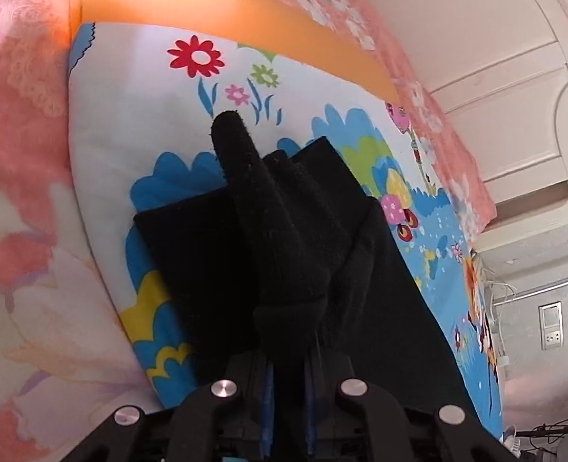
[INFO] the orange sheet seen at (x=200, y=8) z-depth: 197 millimeters.
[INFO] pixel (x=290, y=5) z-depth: 352 millimeters.
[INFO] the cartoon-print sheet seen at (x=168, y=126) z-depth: 156 millimeters.
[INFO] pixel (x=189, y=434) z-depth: 58 millimeters.
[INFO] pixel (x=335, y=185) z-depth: 203 millimeters.
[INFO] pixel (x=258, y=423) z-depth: 67 millimeters.
